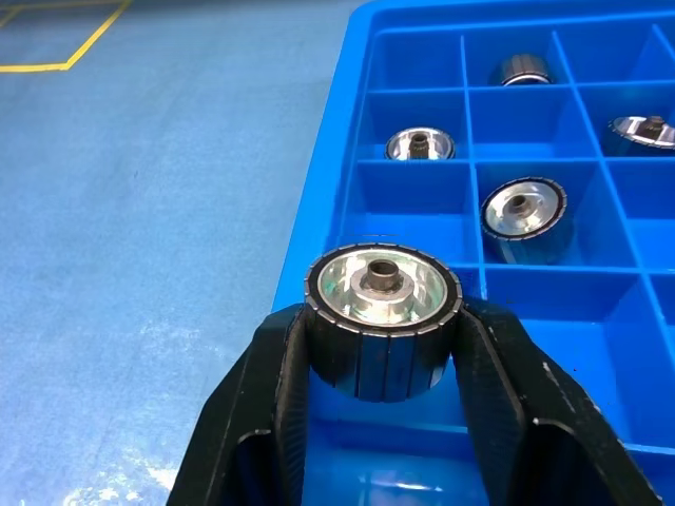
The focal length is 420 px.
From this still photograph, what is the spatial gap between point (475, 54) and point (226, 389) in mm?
216

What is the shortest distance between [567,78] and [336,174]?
127mm

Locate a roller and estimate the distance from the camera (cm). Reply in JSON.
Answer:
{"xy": [381, 316], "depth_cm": 9.1}

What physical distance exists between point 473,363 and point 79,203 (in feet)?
0.858

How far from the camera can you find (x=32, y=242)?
238 mm

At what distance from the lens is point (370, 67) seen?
21.0 cm

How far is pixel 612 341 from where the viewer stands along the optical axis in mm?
147

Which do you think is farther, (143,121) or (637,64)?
(143,121)

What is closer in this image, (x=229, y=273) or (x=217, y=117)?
(x=229, y=273)

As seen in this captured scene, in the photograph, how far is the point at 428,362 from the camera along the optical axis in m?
0.091

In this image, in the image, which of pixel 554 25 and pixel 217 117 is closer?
pixel 554 25

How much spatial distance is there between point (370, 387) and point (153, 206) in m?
0.205

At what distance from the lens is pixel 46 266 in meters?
0.227

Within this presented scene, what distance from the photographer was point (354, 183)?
17.6 centimetres

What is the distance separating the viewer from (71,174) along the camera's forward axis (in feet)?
0.901

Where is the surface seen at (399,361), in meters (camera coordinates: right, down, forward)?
(0.013, 0.022, 0.088)

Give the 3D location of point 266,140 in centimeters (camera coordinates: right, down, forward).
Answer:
(-4.8, -7.8, 27.7)

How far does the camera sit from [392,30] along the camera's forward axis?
0.218 m
